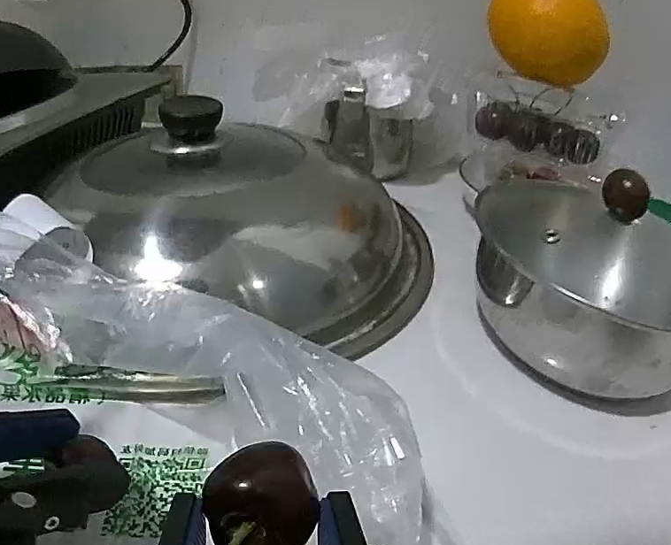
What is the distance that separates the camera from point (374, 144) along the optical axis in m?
0.488

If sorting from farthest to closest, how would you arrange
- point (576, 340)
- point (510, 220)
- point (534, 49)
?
point (534, 49), point (510, 220), point (576, 340)

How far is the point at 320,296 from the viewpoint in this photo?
30.5 centimetres

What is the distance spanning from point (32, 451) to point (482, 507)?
18.3cm

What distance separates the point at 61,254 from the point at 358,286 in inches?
6.55

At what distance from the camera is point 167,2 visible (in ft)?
1.919

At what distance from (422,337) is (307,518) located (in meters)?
0.209

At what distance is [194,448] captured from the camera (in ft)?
0.745

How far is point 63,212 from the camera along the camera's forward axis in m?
0.306

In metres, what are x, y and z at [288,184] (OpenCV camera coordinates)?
(-0.027, -0.053, 0.325)

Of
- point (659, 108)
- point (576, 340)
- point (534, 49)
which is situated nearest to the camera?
point (576, 340)

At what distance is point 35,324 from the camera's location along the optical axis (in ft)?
0.781

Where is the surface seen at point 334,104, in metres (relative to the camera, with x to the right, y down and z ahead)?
(0.002, -0.147, 0.464)

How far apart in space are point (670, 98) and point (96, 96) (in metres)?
0.559

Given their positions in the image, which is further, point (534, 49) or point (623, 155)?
point (623, 155)

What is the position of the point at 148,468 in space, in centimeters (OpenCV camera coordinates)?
(-8.1, 8.4, 21.5)

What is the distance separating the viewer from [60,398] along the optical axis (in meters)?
0.245

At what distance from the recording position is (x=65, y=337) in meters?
0.233

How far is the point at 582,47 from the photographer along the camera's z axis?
34.6 centimetres

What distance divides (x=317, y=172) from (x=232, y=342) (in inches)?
7.15

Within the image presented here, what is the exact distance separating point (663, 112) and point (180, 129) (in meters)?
0.461

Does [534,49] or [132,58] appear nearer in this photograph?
[534,49]

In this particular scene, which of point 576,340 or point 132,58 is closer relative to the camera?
point 576,340
